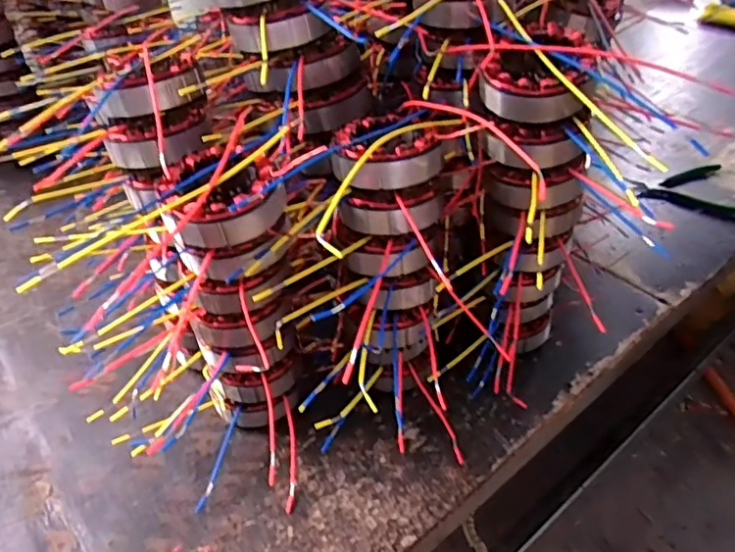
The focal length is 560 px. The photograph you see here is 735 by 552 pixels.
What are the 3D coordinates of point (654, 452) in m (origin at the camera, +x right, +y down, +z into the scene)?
(0.545, 0.335, 1.042)

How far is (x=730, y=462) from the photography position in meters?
1.036

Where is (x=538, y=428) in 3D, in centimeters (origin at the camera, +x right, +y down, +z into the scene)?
(16.1, 14.4, 51.8)

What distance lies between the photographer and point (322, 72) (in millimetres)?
485

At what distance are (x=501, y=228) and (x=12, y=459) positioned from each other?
1.661ft

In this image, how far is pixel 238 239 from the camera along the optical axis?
1.262 ft

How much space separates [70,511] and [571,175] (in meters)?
0.513

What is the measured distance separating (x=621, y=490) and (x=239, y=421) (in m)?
0.786

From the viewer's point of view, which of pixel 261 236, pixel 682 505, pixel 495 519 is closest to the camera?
pixel 261 236

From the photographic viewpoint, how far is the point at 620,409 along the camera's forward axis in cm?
103.5

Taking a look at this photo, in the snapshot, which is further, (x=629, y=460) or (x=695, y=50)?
(x=695, y=50)

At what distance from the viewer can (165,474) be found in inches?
20.01

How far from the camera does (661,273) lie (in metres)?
0.667

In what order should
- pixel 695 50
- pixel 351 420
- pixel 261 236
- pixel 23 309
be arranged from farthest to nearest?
pixel 695 50
pixel 23 309
pixel 351 420
pixel 261 236

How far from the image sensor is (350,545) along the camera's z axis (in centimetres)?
44.8

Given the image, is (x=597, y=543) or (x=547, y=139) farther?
(x=597, y=543)

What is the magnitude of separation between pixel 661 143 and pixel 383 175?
2.197 ft

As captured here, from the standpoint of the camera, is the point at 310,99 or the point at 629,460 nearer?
the point at 310,99

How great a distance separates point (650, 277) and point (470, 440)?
322 millimetres

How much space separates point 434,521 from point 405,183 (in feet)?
0.915

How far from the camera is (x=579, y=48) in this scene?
409 mm

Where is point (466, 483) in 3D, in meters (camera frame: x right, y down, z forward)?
(0.087, 0.182, 0.481)

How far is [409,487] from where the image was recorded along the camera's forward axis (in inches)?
18.97
